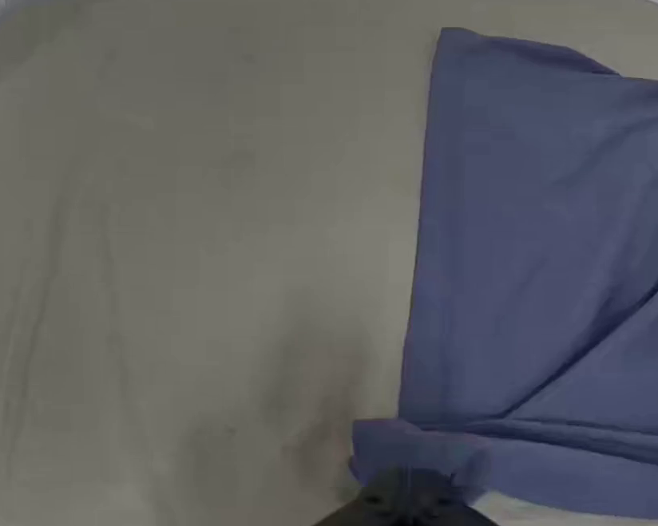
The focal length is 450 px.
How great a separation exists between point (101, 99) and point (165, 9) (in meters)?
0.21

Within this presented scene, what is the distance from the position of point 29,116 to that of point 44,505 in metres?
0.33

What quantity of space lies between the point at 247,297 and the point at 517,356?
14.0 cm

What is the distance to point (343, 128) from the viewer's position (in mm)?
318

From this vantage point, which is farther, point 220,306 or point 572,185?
point 572,185

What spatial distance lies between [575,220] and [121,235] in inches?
11.16

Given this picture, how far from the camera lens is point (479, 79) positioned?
1.176ft

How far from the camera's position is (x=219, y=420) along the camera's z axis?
0.19m

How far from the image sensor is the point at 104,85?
372 millimetres

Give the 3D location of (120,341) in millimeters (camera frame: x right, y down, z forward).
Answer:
(-108, 38, 217)

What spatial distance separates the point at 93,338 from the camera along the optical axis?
0.718 ft

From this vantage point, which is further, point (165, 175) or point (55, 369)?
point (165, 175)

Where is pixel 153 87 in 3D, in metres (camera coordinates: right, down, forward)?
(-0.156, -0.151, 0.362)

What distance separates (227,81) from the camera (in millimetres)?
363

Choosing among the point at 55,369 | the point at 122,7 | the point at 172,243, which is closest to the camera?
the point at 55,369

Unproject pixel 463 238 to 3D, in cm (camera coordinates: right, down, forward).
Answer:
(7.7, -1.5, 25.4)

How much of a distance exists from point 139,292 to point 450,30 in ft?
1.26

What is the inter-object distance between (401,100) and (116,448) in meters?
0.31

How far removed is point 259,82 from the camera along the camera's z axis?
0.36m

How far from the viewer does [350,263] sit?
24.4cm

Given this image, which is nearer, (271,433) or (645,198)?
(271,433)

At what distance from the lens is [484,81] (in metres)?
0.36

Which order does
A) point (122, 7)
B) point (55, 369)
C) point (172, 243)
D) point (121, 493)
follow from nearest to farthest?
point (121, 493) → point (55, 369) → point (172, 243) → point (122, 7)
